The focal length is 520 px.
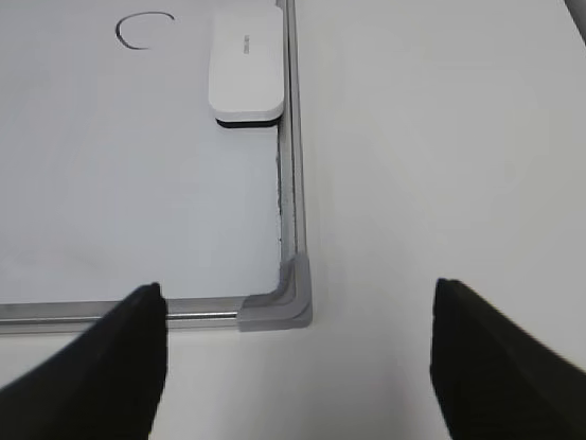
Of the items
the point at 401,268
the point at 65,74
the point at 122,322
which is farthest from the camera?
the point at 65,74

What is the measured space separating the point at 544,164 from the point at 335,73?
0.192 m

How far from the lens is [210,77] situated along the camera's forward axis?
1.417 feet

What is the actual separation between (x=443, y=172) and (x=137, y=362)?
34.4 centimetres

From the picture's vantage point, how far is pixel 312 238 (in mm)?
374

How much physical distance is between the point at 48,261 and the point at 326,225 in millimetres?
195

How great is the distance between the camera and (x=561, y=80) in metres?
0.456

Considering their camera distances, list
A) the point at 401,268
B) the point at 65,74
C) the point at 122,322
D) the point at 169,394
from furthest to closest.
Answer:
the point at 65,74 → the point at 401,268 → the point at 169,394 → the point at 122,322

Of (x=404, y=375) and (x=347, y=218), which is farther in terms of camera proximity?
(x=347, y=218)

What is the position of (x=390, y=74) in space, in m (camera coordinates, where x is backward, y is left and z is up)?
(-0.464, -0.088, 0.131)

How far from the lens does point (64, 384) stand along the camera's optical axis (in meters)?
0.080

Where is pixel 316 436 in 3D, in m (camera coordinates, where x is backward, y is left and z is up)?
(-0.304, -0.014, -0.124)

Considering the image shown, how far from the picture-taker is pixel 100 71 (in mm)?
466

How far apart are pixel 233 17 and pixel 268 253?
0.258 m

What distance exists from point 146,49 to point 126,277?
235 millimetres

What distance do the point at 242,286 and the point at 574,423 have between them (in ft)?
0.951

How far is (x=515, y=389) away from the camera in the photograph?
81mm

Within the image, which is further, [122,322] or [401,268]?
[401,268]

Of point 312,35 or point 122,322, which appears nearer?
point 122,322

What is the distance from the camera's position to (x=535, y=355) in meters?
0.086

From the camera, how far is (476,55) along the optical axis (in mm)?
475

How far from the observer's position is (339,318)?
34.1 centimetres

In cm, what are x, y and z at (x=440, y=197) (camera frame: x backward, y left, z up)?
(-39.1, -11.1, 1.7)
